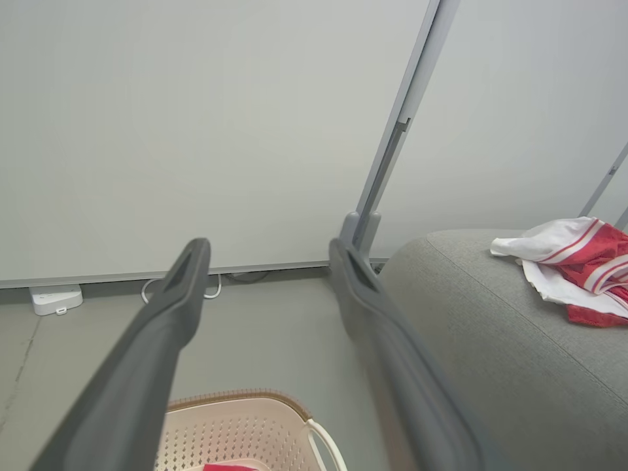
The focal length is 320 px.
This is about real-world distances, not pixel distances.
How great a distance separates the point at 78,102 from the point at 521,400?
0.78 metres

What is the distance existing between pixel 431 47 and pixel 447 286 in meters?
0.54

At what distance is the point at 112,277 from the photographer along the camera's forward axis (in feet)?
2.19

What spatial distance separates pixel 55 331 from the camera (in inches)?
23.39

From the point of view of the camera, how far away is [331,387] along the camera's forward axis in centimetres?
68.3

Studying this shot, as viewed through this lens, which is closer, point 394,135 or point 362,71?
point 362,71

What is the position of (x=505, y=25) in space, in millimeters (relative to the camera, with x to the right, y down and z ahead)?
(445, -489, 755)

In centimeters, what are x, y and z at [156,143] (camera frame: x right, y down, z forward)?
(-29.4, -17.3, 56.7)

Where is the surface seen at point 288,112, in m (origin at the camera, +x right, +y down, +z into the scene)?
(-0.052, -0.255, 0.653)

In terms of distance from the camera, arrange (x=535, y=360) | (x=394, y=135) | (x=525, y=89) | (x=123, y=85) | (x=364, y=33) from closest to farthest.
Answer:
(x=535, y=360) → (x=123, y=85) → (x=364, y=33) → (x=394, y=135) → (x=525, y=89)

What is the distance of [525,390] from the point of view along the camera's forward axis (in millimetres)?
425

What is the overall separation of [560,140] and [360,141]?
2.426ft

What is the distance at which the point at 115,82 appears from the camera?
0.49 metres

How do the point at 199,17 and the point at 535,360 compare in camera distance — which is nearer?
the point at 535,360

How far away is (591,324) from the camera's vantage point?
43.4 cm

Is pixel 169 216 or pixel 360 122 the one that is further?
pixel 360 122

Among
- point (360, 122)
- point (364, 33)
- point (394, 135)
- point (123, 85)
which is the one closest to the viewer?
point (123, 85)

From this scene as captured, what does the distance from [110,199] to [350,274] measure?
25.35 inches

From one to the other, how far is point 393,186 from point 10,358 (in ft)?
3.07

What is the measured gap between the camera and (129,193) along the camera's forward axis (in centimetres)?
59.2

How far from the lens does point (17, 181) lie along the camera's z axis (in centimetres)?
49.2

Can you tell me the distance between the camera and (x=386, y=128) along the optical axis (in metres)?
0.79

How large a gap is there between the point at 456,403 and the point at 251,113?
640 millimetres
